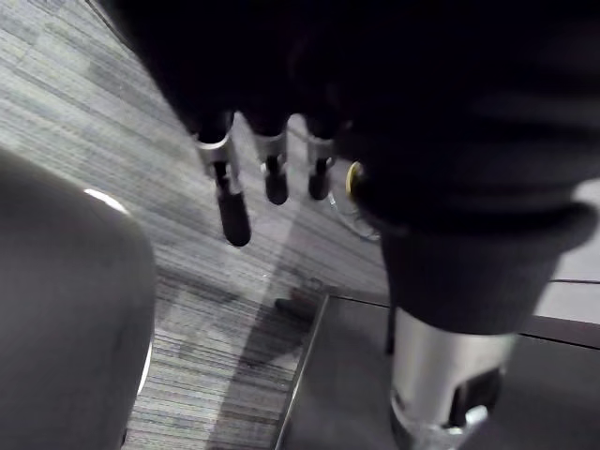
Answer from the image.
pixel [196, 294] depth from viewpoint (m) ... 0.516
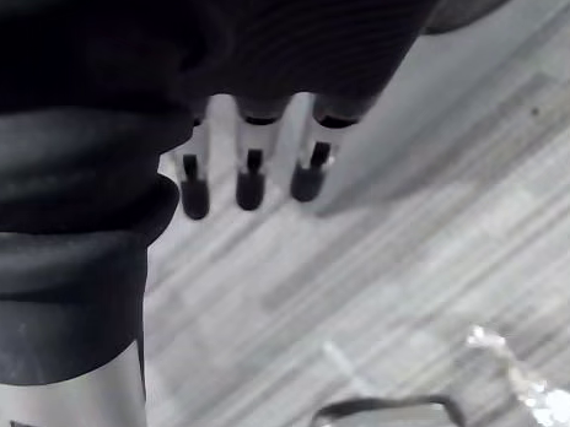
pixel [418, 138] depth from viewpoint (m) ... 0.540
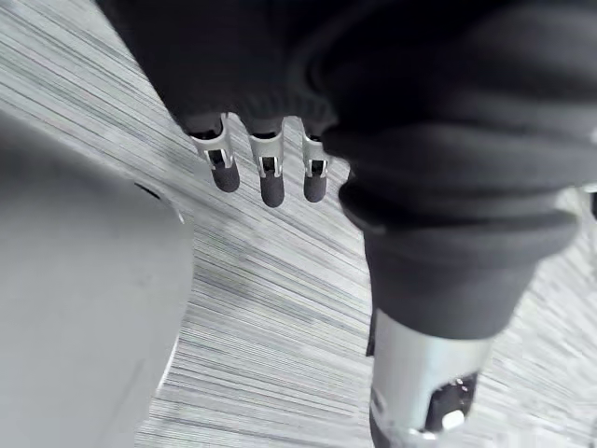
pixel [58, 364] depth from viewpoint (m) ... 0.059
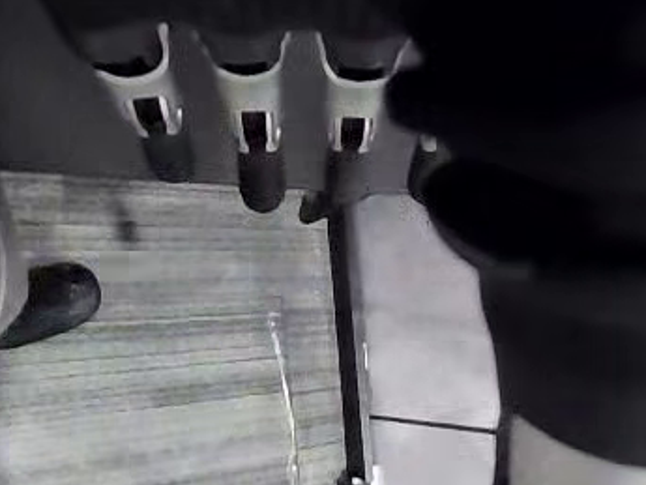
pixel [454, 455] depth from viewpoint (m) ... 0.606
